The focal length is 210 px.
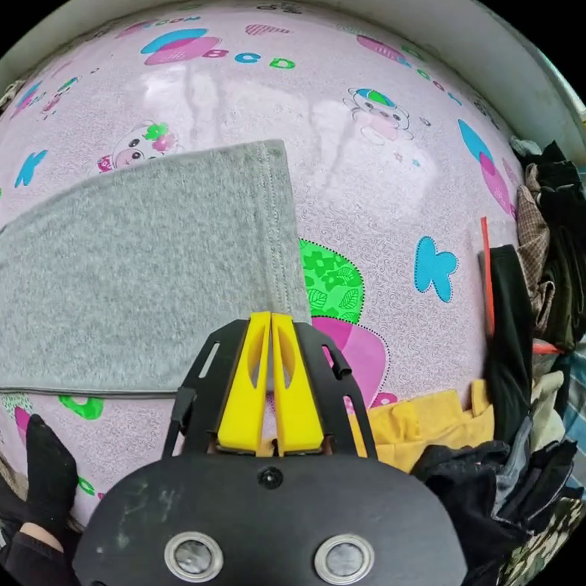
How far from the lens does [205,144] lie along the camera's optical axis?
6.90 inches

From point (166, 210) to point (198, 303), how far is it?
8.9cm

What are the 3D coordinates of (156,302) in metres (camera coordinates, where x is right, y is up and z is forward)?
(-0.110, -0.006, 0.147)

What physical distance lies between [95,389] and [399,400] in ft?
0.94

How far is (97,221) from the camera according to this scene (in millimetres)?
142

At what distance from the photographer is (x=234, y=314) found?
0.524 feet

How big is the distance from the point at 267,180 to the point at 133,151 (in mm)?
158

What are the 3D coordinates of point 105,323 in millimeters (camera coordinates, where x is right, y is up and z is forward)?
(-161, -23, 135)

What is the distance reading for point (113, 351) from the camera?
0.440ft

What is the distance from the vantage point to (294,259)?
0.556ft

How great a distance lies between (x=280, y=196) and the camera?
177 mm

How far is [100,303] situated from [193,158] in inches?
6.26

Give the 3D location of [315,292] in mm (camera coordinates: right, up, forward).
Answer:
(19, 1, 176)

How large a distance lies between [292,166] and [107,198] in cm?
18.5

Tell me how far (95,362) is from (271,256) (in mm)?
184

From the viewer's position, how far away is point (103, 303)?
136 mm

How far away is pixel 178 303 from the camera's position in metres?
0.15

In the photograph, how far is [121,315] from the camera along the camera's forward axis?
5.50 inches
